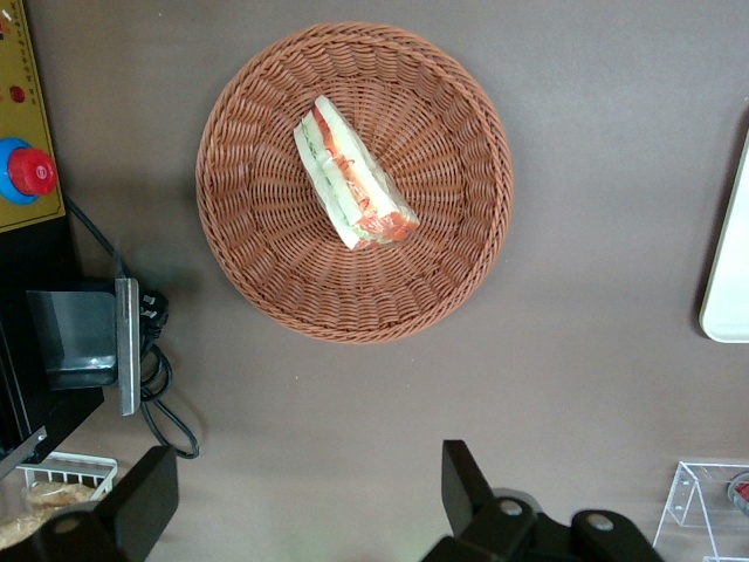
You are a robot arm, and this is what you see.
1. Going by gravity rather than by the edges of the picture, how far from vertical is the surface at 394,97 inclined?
83°
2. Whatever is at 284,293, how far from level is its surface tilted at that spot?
57°
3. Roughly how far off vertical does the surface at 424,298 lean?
30°
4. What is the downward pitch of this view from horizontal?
71°
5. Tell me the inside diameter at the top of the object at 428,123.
0.274 metres
